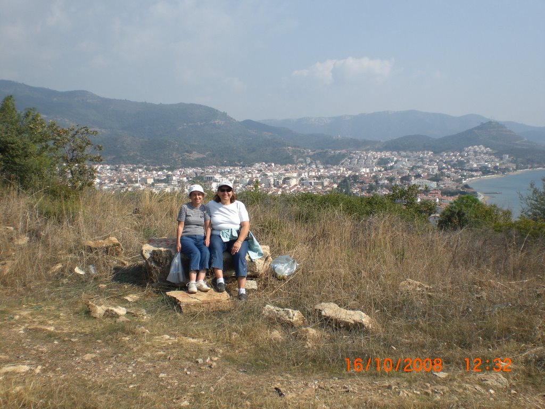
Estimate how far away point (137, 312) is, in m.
4.312
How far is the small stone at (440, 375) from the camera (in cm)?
312.9
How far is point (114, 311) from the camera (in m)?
4.227
